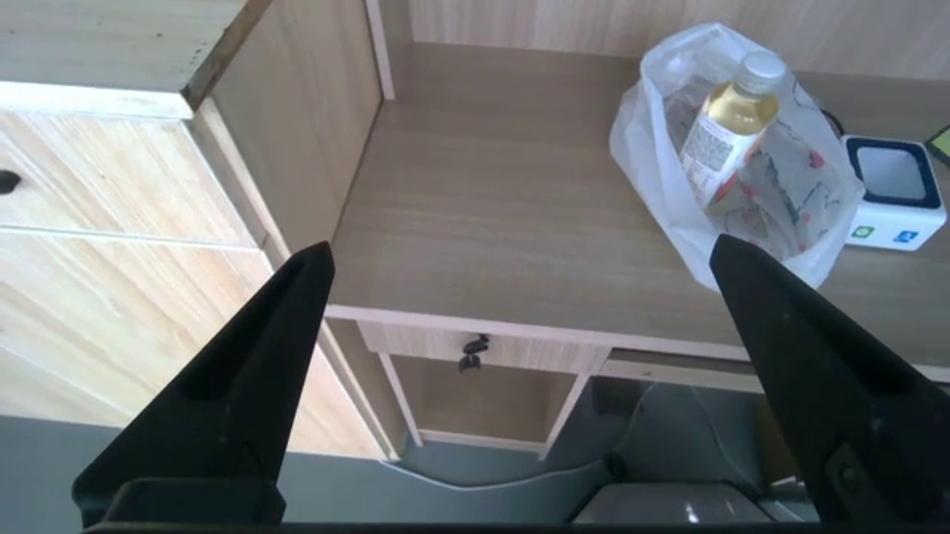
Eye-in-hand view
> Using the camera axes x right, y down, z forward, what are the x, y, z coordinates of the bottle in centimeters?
(24.6, -15.1, 44.3)
